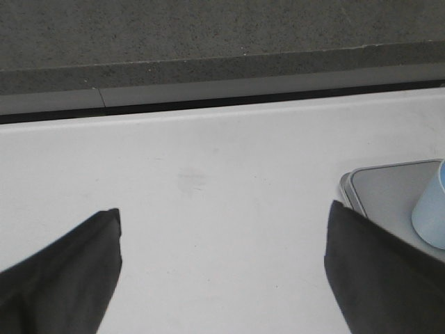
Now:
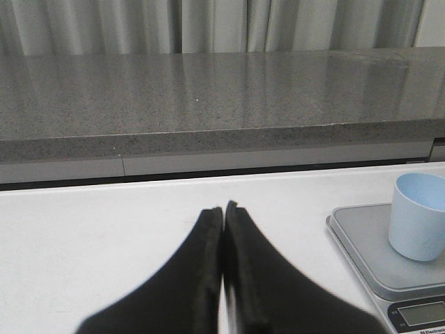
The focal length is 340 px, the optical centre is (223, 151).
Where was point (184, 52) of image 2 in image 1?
out of view
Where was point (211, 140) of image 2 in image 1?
[207, 70]
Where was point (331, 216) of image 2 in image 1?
[347, 177]
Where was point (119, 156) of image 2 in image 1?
[93, 89]
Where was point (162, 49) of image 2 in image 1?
out of view
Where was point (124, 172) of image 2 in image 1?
[103, 104]
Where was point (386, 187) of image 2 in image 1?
[414, 124]
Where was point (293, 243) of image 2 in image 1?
[301, 206]
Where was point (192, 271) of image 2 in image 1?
on the gripper
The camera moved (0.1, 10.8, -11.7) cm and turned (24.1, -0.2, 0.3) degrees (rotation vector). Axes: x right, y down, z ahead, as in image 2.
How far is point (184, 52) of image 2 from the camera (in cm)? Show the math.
Match in image 1: out of view, so can't triangulate
Depth by eye: about 113.5 cm
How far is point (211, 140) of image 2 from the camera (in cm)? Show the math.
Match in image 1: (207, 70)
Lens distortion: small
Without the rotation = (207, 70) rotated by (-24.1, 0.2, -0.3) degrees = (208, 215)
Parallax in y = 215 - 140 = 75 px
Pixels from centre = 215 - 151 = 64 px
Depth = (focal length * move down - pixels from centre * move ahead) / parallax = (340 * 10.8 - 64 * (-11.7)) / 75 = (3672 - (-748.8)) / 75 = 4420.8 / 75 = 58.9 cm
